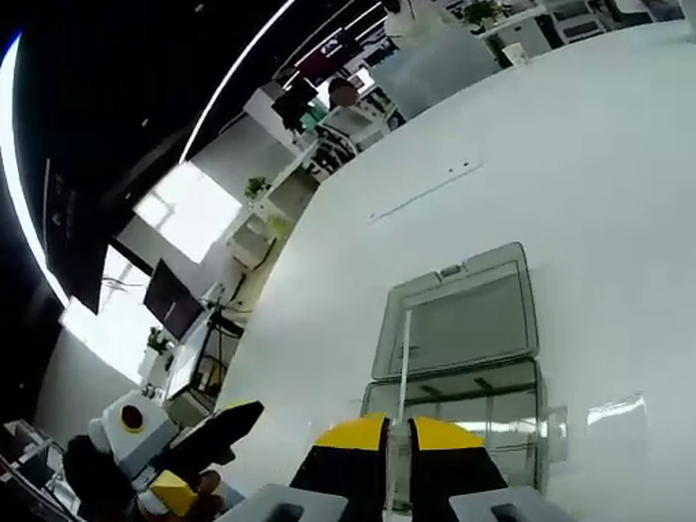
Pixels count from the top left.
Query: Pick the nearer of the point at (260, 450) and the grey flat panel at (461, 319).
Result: grey flat panel at (461, 319)
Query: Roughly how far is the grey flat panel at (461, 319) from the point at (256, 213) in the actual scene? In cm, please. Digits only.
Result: 424.9
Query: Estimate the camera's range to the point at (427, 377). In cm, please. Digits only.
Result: 23.0
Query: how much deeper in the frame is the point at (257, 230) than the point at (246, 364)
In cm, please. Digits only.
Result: 396.6
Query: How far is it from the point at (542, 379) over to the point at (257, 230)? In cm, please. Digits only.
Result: 478.8
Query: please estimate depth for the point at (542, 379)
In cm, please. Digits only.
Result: 17.9
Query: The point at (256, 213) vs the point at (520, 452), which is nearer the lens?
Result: point at (520, 452)
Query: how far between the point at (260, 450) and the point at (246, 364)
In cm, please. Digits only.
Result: 28.9
